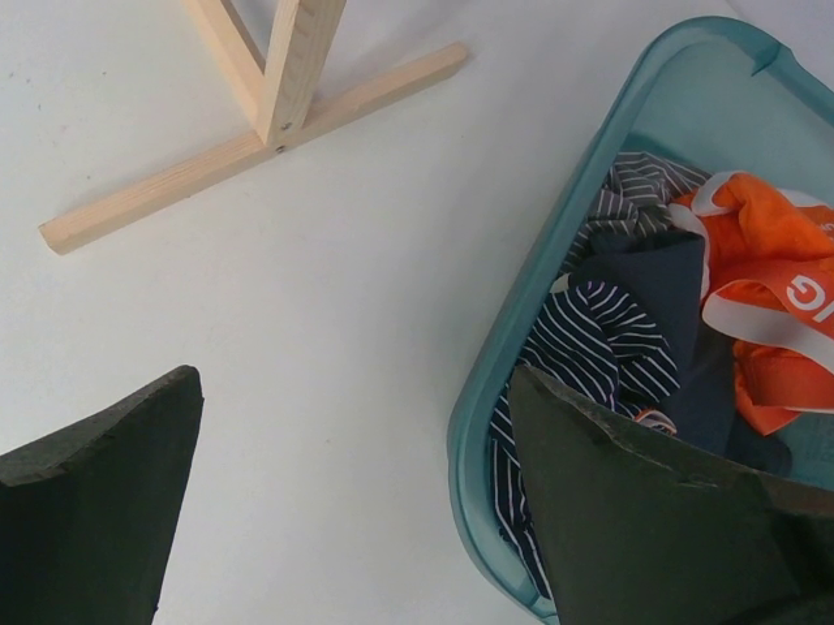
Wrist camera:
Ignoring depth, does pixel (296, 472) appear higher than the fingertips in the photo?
No.
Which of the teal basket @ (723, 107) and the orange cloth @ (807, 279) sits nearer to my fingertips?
The orange cloth.
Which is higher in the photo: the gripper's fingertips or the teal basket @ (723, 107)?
The teal basket @ (723, 107).
